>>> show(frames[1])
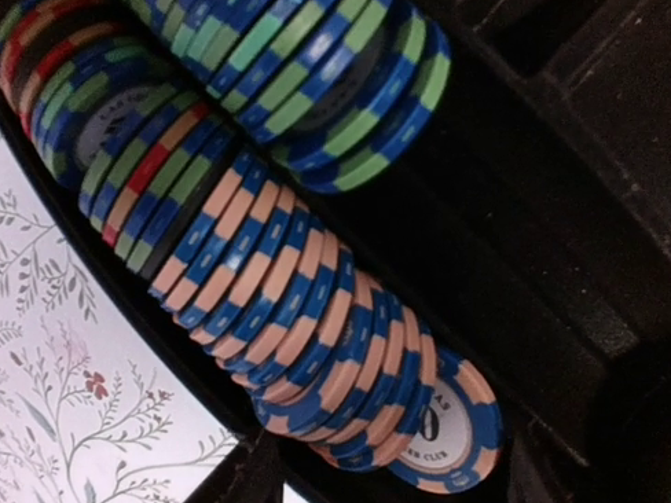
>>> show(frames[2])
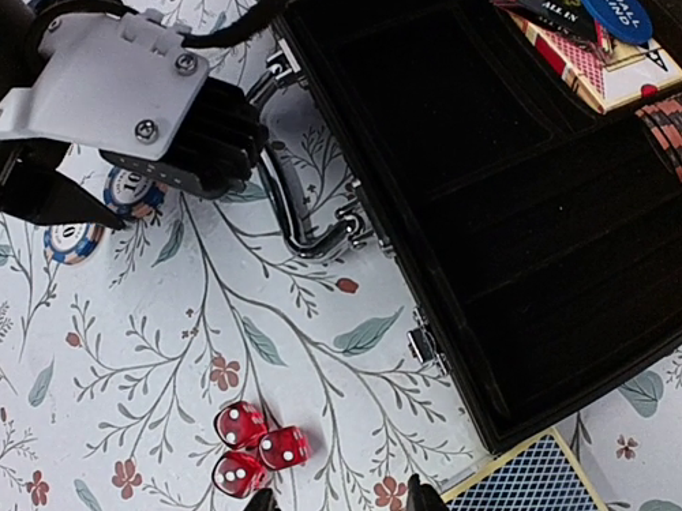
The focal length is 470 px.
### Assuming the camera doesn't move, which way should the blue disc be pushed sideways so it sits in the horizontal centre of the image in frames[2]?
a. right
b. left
b.

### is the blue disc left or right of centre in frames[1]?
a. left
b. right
b.

